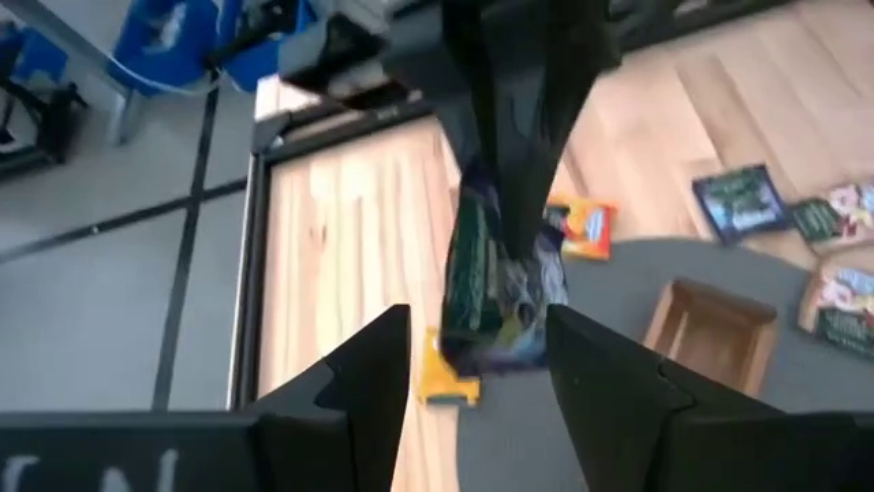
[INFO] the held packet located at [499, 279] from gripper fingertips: 0.030 m.
